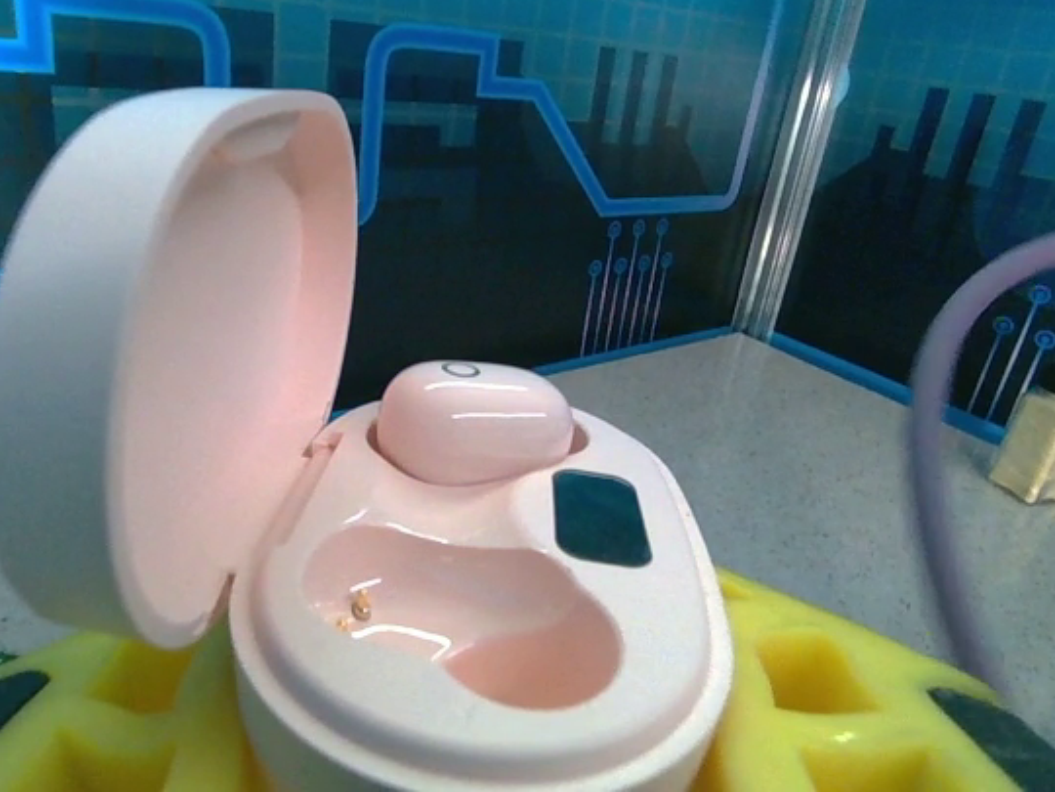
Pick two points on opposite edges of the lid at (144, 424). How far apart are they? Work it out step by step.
True size ~ 4.0 cm
Edges: (99, 627), (221, 89)
Apparent size = sqrt((221 - 99)**2 + (627 - 89)**2) = 552 px
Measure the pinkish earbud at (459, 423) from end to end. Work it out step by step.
True size ~ 2.1 cm
Edges: (378, 423), (573, 423)
Apparent size = 573 - 378 = 195 px
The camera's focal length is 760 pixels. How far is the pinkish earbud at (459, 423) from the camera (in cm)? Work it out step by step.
Distance = focal length * true size / apparent size = 760 * 2.1 / 195 = 8.2 cm
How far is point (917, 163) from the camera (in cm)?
79.1
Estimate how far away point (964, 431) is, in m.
0.735
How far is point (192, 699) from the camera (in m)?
0.061
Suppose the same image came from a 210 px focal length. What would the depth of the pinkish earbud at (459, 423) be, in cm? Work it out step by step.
Distance = focal length * true size / apparent size = 210 * 2.1 / 195 = 2.3 cm
